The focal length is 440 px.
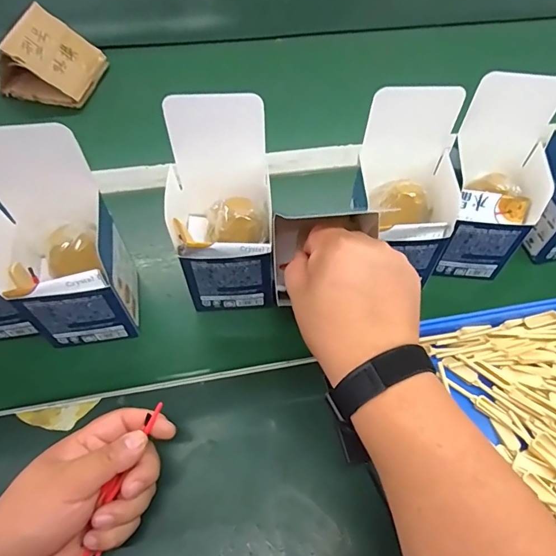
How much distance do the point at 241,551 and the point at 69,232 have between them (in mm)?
308

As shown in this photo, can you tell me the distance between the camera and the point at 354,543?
33.0cm

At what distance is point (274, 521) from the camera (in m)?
0.346

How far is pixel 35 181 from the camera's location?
382mm

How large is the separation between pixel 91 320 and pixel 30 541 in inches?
7.24

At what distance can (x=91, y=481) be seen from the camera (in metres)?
0.300

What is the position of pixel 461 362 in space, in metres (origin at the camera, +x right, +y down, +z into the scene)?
(0.177, 0.082, 0.406)

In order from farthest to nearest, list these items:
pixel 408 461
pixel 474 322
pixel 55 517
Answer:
pixel 474 322, pixel 55 517, pixel 408 461

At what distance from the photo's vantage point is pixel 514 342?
1.334 ft

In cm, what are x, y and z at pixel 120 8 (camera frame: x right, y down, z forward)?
(-26.9, -46.2, 82.7)

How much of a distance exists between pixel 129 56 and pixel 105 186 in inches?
10.37

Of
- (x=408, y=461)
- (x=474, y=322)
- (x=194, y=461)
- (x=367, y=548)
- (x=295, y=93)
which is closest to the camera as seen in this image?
(x=408, y=461)

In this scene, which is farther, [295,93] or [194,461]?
[295,93]

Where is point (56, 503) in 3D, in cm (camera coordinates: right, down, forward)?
(-14.7, 15.1, 28.6)

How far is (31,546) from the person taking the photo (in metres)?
0.278

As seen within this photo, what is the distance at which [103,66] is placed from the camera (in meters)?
0.684

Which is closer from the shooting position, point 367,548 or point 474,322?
point 367,548

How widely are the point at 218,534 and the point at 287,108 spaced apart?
0.669 m

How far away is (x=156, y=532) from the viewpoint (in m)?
0.344

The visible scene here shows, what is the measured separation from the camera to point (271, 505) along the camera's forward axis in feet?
1.157

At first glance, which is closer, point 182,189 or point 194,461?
point 194,461

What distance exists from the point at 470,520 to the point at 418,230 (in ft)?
0.841

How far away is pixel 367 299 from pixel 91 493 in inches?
9.21
